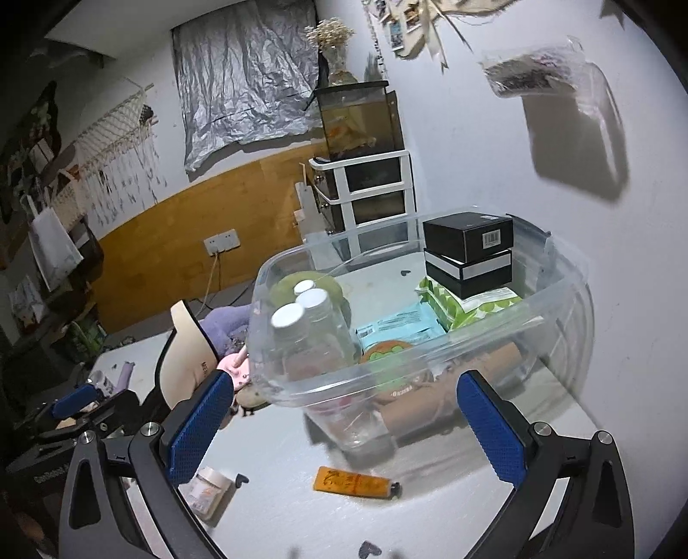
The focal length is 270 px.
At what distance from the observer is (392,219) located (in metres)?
0.39

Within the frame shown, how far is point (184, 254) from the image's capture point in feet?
3.53

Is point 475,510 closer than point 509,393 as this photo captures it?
Yes

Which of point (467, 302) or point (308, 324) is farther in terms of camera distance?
point (467, 302)

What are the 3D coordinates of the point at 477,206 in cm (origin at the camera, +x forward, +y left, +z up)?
(41.0, -23.3, 16.2)

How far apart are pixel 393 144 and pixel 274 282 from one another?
47.7cm

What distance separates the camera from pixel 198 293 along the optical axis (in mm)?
1180

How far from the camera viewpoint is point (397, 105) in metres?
0.53

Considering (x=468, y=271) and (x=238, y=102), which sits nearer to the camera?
(x=468, y=271)

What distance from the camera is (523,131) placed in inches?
9.36

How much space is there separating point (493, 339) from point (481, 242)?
164mm

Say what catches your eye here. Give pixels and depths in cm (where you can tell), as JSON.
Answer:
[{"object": "jar", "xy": [209, 490], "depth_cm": 25.1}, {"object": "orange tube", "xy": [353, 482], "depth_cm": 27.0}, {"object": "clear plastic container", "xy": [430, 344]}]

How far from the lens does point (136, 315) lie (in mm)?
1151

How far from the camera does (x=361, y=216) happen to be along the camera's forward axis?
65.6cm

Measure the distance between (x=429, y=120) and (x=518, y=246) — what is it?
314mm

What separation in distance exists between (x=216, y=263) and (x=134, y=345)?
0.58m

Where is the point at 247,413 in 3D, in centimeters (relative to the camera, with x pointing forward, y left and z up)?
(40.1, 16.3, -19.4)

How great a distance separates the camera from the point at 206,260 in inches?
43.87
